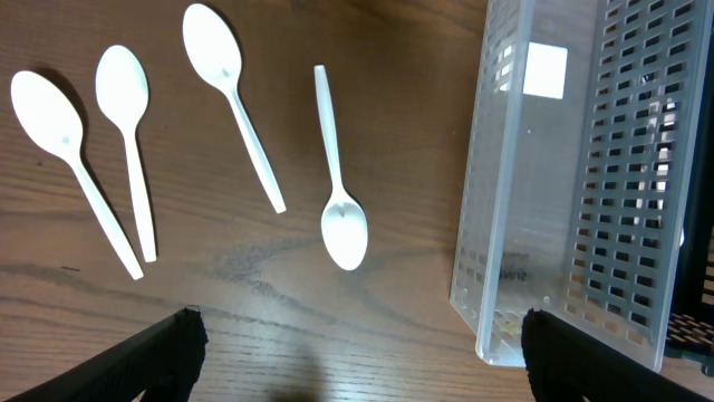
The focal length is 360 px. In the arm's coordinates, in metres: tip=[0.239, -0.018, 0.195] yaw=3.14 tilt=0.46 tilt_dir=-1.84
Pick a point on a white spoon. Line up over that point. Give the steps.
White spoon: pixel (123, 87)
Where the gripper would land: (325, 239)
Gap right in the image: about -0.156 m
Gap up in the image: about 0.118 m
Image right, in the arm's axes = (cos(yaw), sin(yaw)) = (cos(3.14), sin(3.14)) = (-1.000, 0.002)
Image up, in the arm's axes = (-sin(yaw), cos(yaw)) = (-0.002, -1.000)
Move = gap right * image right + gap up * image up = -0.156 * (-1.000, 0.002) + 0.118 * (-0.002, -1.000) = (0.156, -0.118) m
Goal = tip + move = (0.239, -0.018) + (0.156, -0.118) = (0.395, -0.136) m
Length of the move = sqrt(0.156^2 + (-0.118)^2) = 0.196 m
Lined up already (within 0.02 m)? 0.196 >= 0.02, so no
